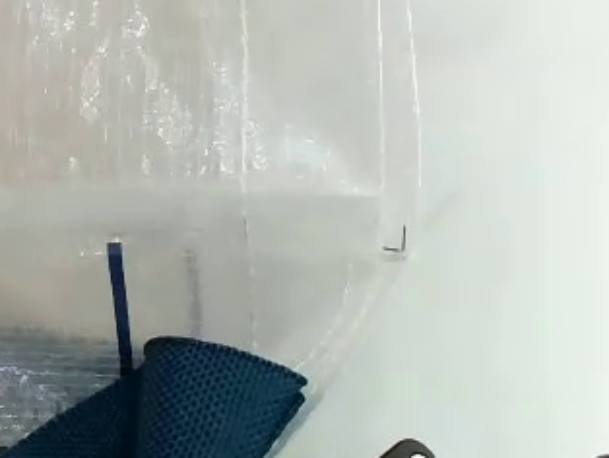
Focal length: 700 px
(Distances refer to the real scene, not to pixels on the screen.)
direct distance the point at (158, 404)–the point at (266, 410) ... 0.019 meters
the point at (84, 431) depth ... 0.120 meters
distance from camera to the point at (121, 431) ... 0.120 meters
the point at (266, 410) range from camera ... 0.120 meters
the point at (158, 404) observed depth ... 0.115 meters
